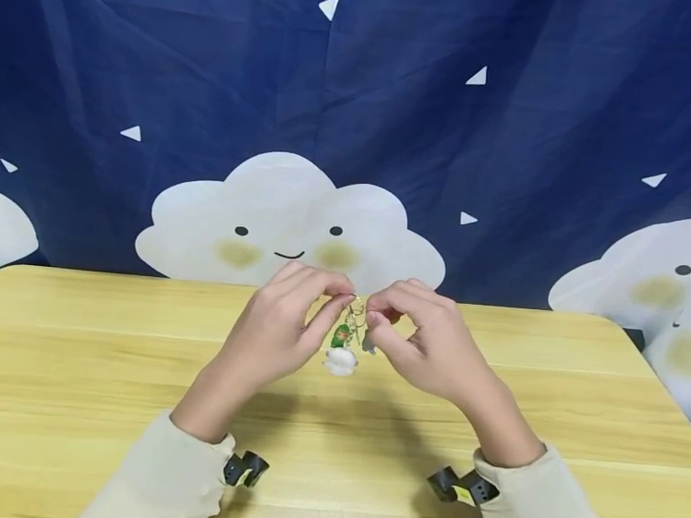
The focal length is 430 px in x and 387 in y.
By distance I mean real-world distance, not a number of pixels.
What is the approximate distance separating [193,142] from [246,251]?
19.0 centimetres

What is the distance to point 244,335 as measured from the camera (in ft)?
1.138

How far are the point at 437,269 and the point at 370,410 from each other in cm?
25.3

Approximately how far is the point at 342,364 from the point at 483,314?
33.8 centimetres

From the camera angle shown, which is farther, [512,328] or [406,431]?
[512,328]

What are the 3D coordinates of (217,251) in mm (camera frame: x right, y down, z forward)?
(-187, -13, 624)

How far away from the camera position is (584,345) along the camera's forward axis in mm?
652

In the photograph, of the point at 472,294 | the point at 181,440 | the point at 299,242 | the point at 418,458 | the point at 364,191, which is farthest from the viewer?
the point at 472,294

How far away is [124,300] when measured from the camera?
2.081 feet

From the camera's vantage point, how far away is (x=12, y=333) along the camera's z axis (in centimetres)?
55.8

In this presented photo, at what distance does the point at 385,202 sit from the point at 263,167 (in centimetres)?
16.9

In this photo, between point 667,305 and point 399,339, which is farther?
point 667,305

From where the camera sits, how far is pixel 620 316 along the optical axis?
2.349 ft

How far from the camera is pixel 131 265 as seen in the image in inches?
25.63

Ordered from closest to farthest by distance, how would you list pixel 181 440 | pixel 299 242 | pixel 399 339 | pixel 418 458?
pixel 181 440 → pixel 399 339 → pixel 418 458 → pixel 299 242

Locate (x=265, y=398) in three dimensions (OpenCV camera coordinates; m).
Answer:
(-0.099, 0.192, 0.524)

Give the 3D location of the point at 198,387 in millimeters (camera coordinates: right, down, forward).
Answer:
(-121, 118, 347)

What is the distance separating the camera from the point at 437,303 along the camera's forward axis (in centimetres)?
35.5

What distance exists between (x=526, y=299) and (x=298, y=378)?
1.294ft

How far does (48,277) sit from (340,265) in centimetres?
45.1

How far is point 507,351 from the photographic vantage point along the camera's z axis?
0.621m

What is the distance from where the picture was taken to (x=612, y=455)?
51.8 cm

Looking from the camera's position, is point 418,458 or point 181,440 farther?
point 418,458
